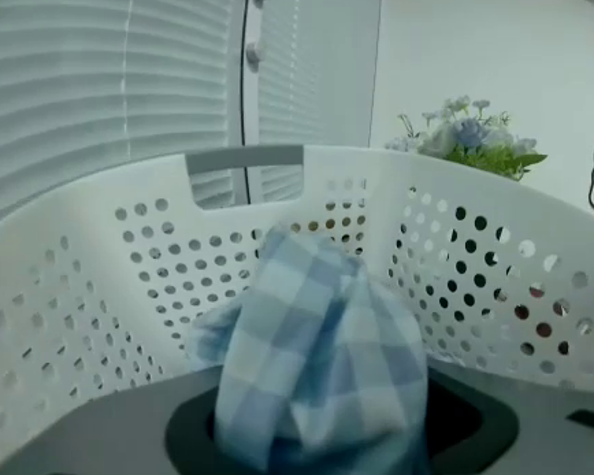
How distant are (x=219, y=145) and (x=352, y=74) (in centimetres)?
74.3

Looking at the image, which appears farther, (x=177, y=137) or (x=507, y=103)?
(x=507, y=103)

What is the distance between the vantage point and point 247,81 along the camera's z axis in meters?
0.283

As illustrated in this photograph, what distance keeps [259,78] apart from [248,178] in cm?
17.7

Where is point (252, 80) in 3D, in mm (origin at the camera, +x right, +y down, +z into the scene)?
(-78, -241, 289)

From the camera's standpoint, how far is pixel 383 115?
3.668 feet

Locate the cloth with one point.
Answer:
(318, 373)

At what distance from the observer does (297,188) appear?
52.9 centimetres

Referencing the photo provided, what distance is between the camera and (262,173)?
0.394 meters

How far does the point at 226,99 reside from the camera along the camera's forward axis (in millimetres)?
284

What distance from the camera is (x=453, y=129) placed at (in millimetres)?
177

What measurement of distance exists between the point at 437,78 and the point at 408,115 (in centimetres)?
31.6

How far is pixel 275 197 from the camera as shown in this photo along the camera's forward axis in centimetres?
45.2

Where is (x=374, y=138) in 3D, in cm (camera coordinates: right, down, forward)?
(45.8, -63.3, 118.4)

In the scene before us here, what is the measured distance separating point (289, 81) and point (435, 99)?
115.2cm

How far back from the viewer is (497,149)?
179mm

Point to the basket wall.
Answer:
[523,284]

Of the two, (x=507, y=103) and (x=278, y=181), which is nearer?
(x=278, y=181)

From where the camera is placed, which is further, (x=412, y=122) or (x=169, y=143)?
(x=412, y=122)
